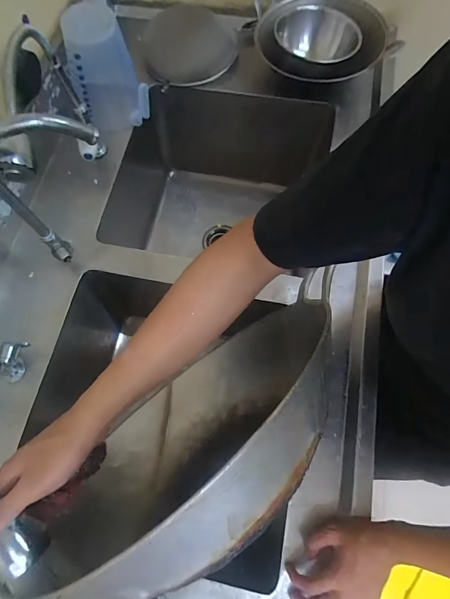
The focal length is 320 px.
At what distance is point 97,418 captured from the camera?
0.306 m

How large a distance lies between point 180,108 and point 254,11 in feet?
0.905

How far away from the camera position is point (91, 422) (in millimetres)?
303

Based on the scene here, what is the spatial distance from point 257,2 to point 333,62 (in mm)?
276

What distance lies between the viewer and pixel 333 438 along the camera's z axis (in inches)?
20.89

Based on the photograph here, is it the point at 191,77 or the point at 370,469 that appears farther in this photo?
the point at 191,77

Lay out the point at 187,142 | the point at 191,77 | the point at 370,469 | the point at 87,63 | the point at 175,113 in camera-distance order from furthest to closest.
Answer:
the point at 187,142 → the point at 175,113 → the point at 191,77 → the point at 87,63 → the point at 370,469

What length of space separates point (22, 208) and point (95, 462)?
38.6 cm

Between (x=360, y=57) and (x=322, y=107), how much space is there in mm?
104

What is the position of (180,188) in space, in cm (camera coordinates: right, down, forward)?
(-14.7, -35.1, 105.3)

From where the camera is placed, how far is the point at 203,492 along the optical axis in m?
0.232

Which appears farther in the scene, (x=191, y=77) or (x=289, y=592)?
(x=191, y=77)

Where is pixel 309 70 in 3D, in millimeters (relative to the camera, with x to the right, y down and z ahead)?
(171, -470, 708)

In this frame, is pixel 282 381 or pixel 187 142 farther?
pixel 187 142

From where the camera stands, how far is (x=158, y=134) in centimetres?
98.3

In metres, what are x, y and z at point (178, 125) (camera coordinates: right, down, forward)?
(-0.136, -0.491, 0.942)

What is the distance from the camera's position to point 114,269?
0.635 m

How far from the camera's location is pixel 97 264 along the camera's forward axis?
24.84 inches

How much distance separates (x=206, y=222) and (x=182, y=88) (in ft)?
1.144

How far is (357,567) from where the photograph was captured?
422mm

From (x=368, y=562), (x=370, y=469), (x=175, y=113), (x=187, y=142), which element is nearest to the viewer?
(x=368, y=562)

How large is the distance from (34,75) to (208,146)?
0.501 meters

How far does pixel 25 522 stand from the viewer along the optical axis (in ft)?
0.972
